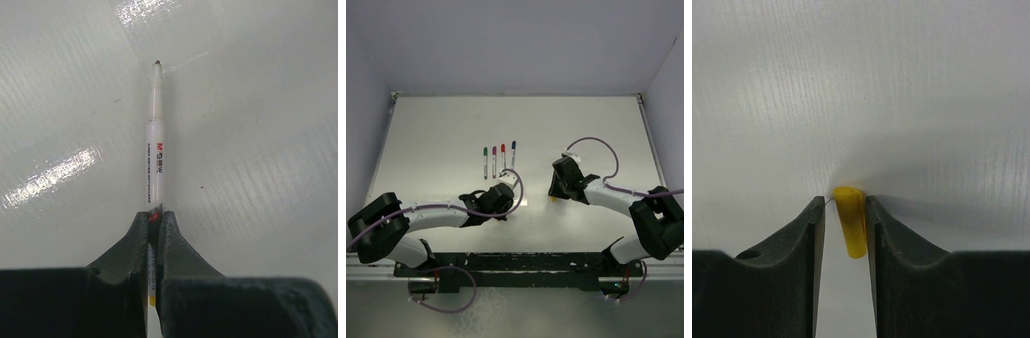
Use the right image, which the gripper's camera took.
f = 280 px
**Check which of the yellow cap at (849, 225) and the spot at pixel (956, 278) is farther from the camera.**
The yellow cap at (849, 225).

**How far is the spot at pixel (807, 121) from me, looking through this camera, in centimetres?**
Approximately 14.1 centimetres.

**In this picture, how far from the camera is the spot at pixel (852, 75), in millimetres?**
Approximately 128 millimetres.

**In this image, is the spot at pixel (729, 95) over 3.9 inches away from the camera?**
Yes.

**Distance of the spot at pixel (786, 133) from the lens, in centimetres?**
Approximately 14.5 centimetres.

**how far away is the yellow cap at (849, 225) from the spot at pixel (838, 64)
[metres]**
Approximately 0.081 metres.

